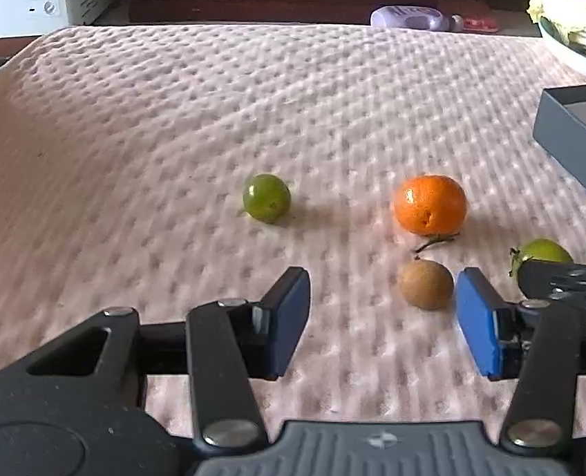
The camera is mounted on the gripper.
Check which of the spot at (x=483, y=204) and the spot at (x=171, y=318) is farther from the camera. The spot at (x=483, y=204)
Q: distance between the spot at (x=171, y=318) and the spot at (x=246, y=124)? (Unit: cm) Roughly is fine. 18 cm
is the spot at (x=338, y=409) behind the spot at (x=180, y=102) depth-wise No
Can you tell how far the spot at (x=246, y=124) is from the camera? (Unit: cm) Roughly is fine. 38 cm
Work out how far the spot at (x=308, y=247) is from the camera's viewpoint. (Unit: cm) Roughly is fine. 29 cm
